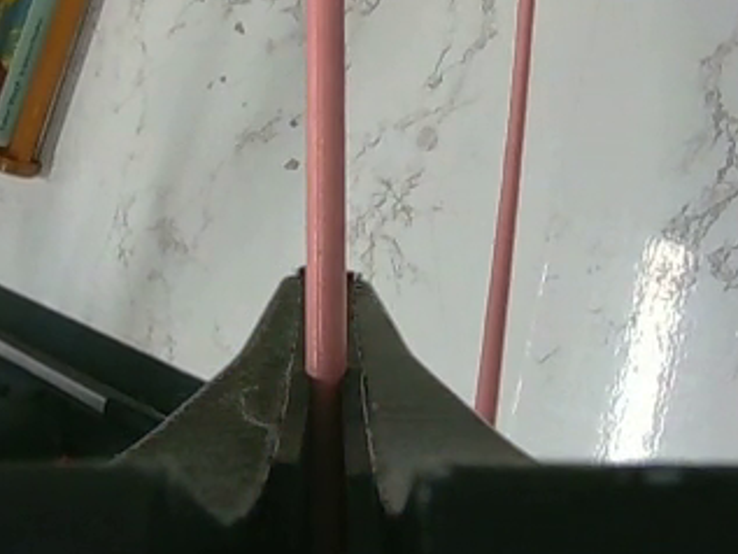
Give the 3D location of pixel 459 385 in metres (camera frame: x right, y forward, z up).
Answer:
(0.044, 0.458, -0.052)

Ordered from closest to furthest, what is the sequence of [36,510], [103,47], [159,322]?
[36,510]
[159,322]
[103,47]

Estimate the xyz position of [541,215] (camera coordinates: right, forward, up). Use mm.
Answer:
(82, 436, 30)

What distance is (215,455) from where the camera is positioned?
0.08m

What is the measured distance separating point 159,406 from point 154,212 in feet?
0.41

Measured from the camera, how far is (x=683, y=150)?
1.307 feet

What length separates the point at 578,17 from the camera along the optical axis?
0.43 metres

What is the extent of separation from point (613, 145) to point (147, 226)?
0.32m

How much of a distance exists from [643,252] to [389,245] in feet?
0.45

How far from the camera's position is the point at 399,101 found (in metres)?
0.49

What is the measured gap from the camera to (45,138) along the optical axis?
0.67 meters

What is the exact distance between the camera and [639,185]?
0.41 meters

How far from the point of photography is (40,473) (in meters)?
0.04

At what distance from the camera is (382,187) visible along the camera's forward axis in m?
0.49

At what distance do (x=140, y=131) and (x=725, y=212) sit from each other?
388 millimetres

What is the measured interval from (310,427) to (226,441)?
12 millimetres

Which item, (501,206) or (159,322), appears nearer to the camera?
(501,206)

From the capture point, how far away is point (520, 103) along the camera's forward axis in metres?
0.44

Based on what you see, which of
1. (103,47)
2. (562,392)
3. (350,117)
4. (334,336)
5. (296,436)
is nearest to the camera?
(296,436)

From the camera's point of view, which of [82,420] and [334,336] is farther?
[82,420]

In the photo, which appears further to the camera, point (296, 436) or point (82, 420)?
point (82, 420)

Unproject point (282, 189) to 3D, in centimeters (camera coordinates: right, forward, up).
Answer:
(-5.1, 53.4, 5.2)
